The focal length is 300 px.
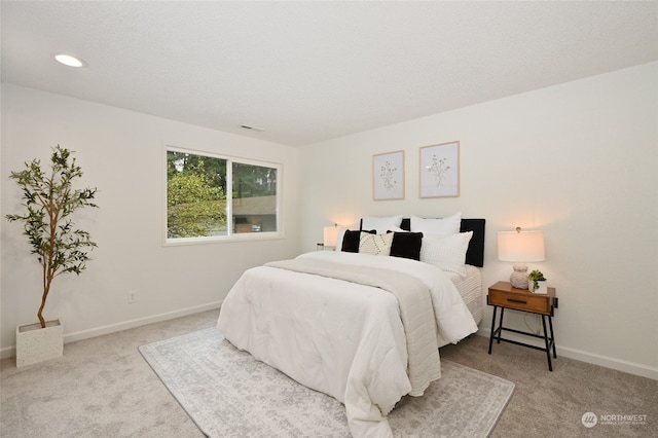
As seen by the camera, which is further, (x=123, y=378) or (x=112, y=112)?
(x=112, y=112)

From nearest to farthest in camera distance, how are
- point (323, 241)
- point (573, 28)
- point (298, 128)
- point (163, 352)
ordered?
point (573, 28) < point (163, 352) < point (298, 128) < point (323, 241)

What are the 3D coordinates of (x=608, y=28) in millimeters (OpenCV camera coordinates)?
(1763, -1204, 1911)

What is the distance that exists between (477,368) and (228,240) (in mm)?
3322

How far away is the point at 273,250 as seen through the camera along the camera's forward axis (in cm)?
486

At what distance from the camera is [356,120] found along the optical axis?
3738 millimetres

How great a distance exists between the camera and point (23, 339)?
98.0 inches

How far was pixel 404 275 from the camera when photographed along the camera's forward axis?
7.60 feet

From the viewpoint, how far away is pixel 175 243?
147 inches

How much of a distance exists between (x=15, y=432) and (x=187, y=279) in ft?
7.10

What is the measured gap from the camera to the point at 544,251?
268 centimetres

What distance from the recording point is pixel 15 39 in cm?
202

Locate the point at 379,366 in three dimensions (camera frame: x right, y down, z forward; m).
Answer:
(0.29, 0.83, 1.70)

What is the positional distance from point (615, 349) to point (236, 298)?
3.22m

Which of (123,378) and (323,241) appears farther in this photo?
(323,241)

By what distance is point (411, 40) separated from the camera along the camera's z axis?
2.03 meters

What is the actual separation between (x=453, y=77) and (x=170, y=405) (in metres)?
3.26

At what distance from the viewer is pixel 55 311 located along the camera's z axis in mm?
2902

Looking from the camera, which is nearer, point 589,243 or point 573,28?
point 573,28

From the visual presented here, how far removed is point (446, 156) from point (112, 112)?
3.68 metres

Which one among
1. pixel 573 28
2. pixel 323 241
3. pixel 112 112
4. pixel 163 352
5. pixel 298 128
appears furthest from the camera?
pixel 323 241

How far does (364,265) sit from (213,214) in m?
2.51

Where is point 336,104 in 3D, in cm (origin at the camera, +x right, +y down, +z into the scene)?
(8, -120, 318)
